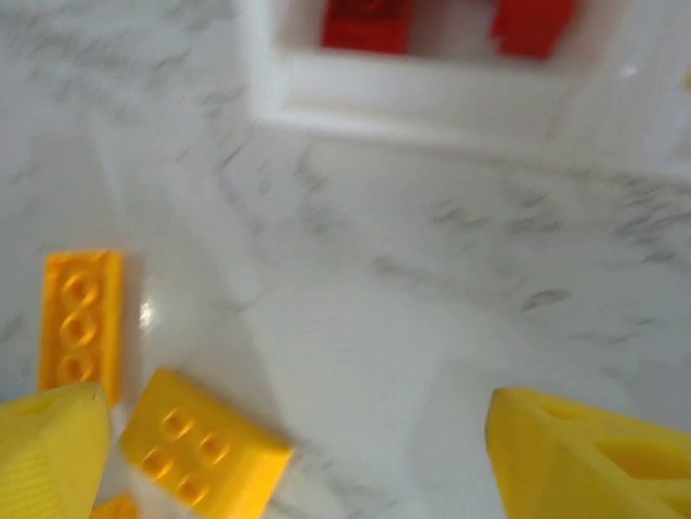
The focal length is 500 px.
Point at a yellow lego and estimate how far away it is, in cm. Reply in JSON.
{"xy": [208, 455], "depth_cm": 17.3}
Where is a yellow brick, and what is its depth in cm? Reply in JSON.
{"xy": [82, 330], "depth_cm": 20.4}
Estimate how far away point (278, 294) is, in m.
0.201
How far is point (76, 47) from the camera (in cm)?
24.6
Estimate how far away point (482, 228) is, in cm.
18.8
